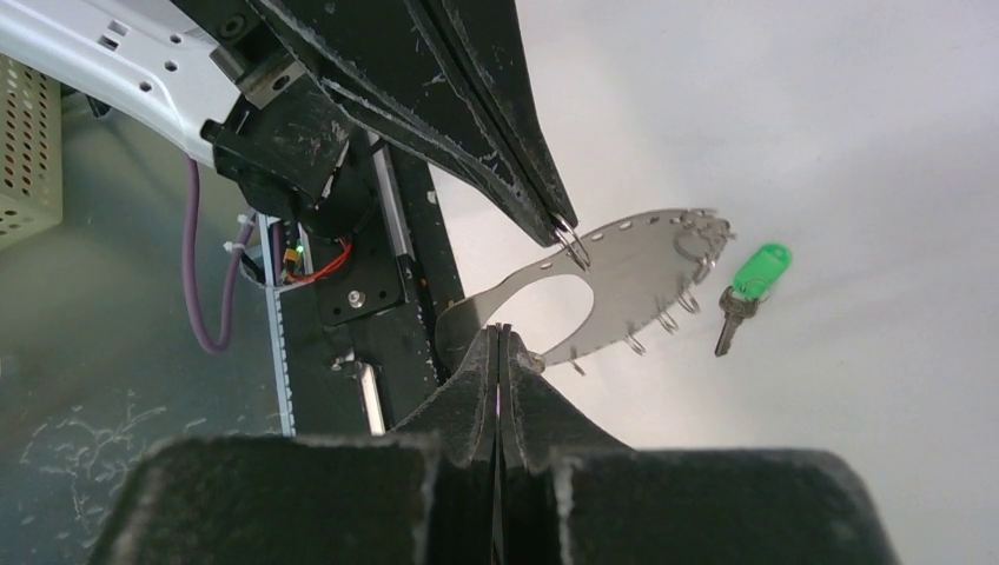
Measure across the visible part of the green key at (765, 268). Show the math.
Real size ≈ 4.9 cm
Opposite edges: (740, 294), (786, 248)
Size in pixels = √((786 - 740)² + (294 - 248)²) = 65 px
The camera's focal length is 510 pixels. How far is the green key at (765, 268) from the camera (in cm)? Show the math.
Distance from the camera = focal length · real size / size in pixels = 510 · 4.9 / 65 = 38.4 cm
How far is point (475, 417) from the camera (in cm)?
8.3
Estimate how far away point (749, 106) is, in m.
0.41
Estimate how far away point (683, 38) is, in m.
0.45
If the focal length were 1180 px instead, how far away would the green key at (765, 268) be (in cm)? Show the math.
Distance from the camera = focal length · real size / size in pixels = 1180 · 4.9 / 65 = 89.0 cm
